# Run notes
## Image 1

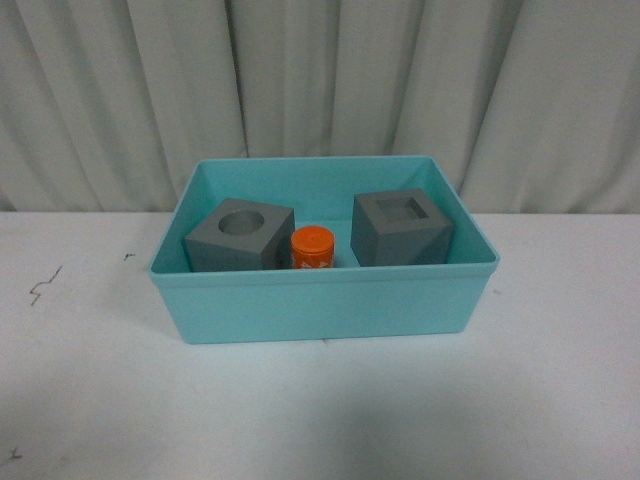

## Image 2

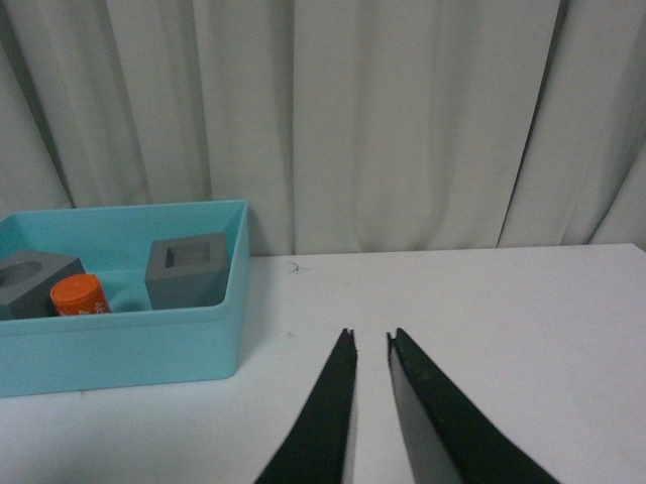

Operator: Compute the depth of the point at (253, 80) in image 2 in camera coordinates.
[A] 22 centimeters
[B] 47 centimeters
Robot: B
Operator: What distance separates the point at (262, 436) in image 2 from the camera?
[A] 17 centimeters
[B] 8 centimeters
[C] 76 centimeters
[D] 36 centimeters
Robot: D
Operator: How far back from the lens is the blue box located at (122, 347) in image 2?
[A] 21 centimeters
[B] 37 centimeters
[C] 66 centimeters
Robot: B
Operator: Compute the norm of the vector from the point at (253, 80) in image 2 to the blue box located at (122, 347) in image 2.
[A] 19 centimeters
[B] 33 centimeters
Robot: B
